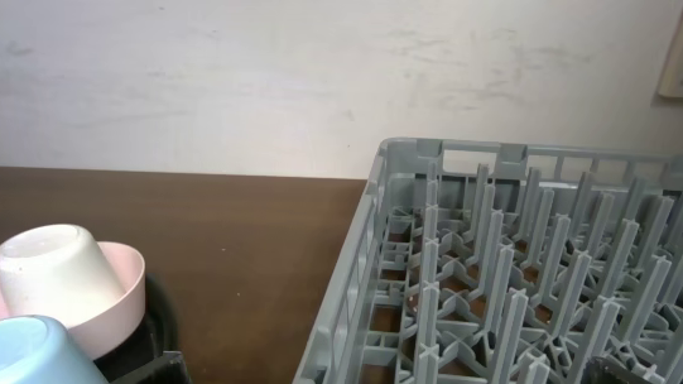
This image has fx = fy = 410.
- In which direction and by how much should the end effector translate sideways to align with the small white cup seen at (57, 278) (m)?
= 0.224 to the left
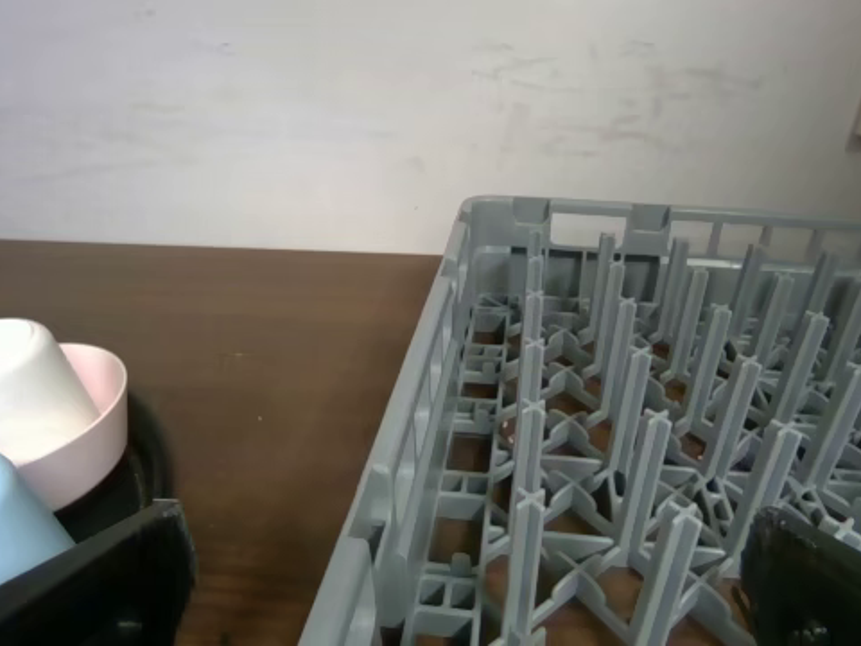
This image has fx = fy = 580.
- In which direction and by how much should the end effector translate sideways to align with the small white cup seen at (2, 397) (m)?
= 0.224 to the left
